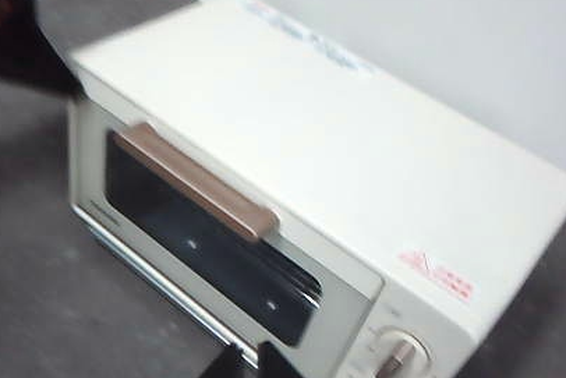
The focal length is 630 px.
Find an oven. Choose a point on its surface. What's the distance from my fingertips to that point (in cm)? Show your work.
Where the fingertips would meet: at (251, 362), depth ≈ 12.3 cm
Oven: at (346, 142), depth ≈ 46.3 cm
Forward = object depth − fingertip depth = 46.3 − 12.3 = 34.0 cm
Right of the fingertips ≈ 7.3 cm
Down from the fingertips ≈ -8.0 cm
Straight-line distance = √(forward² + right² + down²) = √(34.0² + 7.3² + (-8.0)²) = 35.7 cm
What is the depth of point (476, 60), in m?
0.77
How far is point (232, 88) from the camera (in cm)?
48.3
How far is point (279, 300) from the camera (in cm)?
46.9
